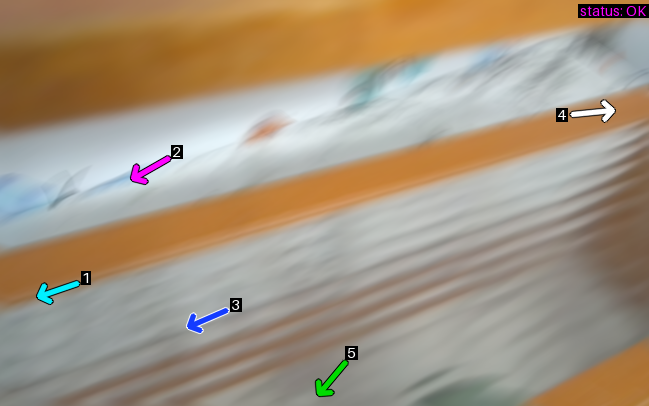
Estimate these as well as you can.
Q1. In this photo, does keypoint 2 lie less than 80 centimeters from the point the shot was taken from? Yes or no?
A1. Yes

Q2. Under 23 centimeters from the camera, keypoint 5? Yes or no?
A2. No

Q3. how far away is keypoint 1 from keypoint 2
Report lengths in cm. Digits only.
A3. 26.0

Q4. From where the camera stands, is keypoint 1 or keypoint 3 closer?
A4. keypoint 1

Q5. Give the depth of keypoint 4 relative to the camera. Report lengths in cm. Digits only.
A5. 30.8

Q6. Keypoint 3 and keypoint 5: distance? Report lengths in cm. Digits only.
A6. 10.5

